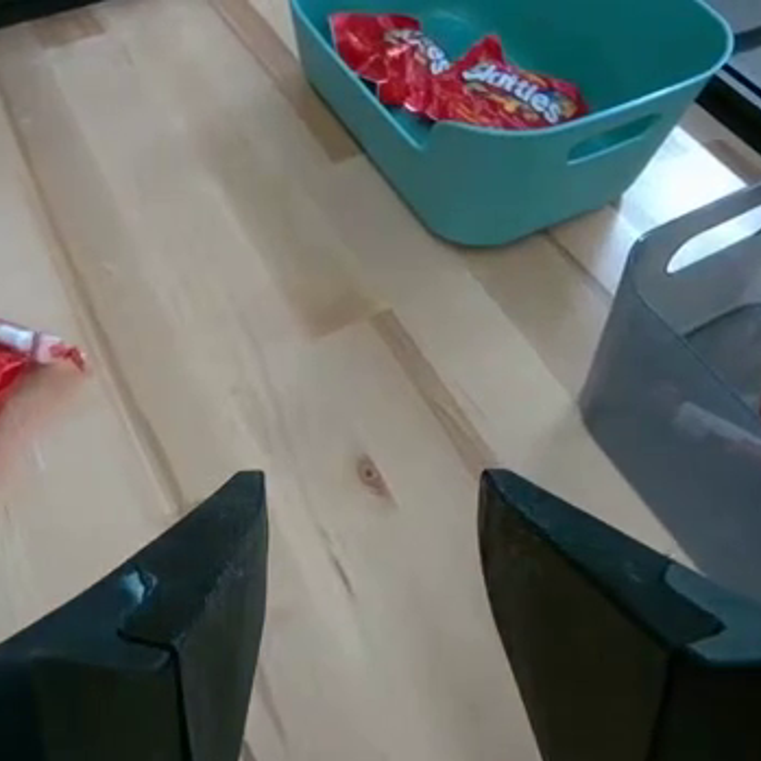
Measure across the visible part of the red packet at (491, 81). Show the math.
True size ≈ 7.2 cm
Edge pixels: (443, 75), (579, 92)
Apparent size = sqrt((579 - 443)^2 + (92 - 75)^2) = 137 px
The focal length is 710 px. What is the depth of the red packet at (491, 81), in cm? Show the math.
Distance from the camera = focal length * true size / apparent size = 710 * 7.2 / 137 = 37.3 cm
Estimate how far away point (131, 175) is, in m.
0.363
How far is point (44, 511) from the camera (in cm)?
26.7
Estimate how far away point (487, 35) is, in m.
0.416
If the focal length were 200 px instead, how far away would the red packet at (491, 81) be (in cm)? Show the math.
Distance from the camera = focal length * true size / apparent size = 200 * 7.2 / 137 = 10.5 cm
